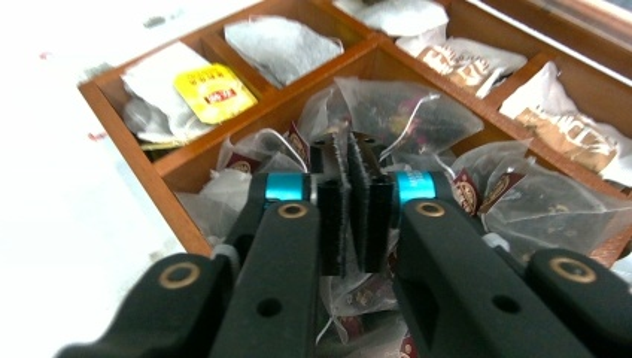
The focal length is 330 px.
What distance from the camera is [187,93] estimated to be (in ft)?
0.46

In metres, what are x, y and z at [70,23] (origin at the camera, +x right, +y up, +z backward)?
(-0.192, 0.122, -0.252)

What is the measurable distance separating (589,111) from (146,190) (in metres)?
0.20

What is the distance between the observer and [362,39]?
165 millimetres

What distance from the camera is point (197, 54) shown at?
0.512 feet

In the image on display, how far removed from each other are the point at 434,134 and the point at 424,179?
52 millimetres

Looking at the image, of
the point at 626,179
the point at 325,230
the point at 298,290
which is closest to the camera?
the point at 298,290

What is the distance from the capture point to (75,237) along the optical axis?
162mm

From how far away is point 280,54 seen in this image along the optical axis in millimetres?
159

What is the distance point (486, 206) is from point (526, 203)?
1.4 centimetres

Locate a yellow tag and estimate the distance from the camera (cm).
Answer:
(212, 93), 14.3 cm

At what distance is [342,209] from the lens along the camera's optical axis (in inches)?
3.56

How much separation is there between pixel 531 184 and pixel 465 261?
0.08 m

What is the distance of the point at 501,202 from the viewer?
11.8 centimetres

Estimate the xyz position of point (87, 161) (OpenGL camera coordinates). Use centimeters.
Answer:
(-13.2, 1.0, -18.6)

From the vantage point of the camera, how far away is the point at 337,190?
90 mm

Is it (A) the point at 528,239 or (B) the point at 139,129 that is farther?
(B) the point at 139,129
